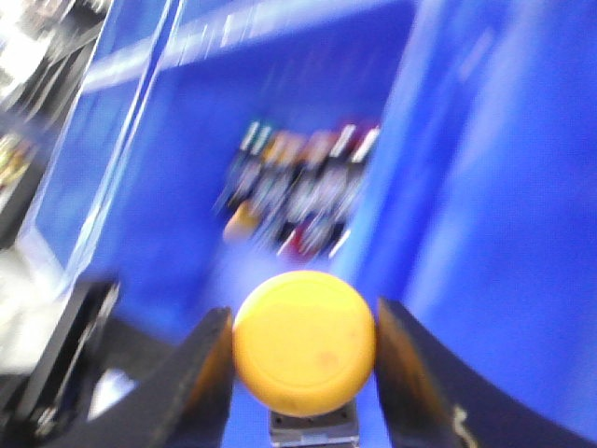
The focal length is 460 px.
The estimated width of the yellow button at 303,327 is 3.3 cm.
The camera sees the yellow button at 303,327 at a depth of 10.6 cm.
